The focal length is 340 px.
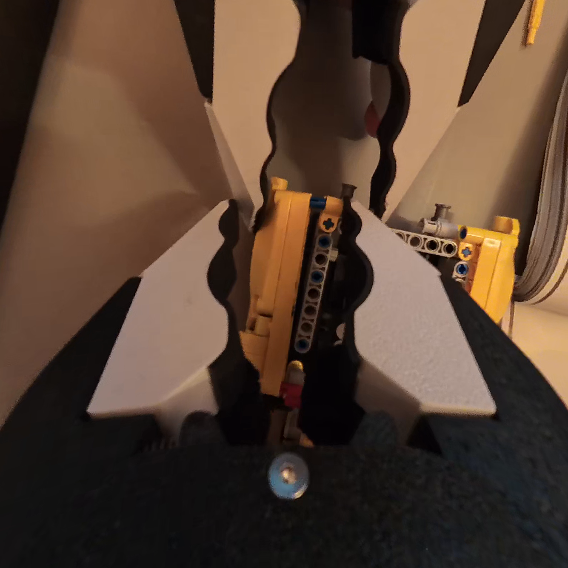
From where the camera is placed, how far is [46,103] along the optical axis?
0.17 meters

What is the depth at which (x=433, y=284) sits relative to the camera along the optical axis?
0.09 m

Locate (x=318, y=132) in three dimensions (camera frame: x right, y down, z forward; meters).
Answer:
(0.019, -0.083, 0.175)

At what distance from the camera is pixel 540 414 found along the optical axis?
0.207ft

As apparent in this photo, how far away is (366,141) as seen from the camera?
177mm

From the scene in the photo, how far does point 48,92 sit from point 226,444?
19.4cm

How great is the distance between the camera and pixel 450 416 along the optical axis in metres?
0.06

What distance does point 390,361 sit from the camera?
0.07 m

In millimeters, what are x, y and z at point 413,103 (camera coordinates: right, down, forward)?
(46, -63, 110)

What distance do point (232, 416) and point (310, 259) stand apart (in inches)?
3.23

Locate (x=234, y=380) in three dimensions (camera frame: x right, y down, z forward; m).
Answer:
(-0.011, 0.021, 0.081)

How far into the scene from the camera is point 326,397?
156 mm

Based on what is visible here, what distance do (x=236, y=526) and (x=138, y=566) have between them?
12mm

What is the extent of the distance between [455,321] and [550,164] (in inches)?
6.33

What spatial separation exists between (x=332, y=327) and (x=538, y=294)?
0.11 meters

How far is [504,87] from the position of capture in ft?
0.56

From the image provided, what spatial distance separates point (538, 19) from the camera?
159mm
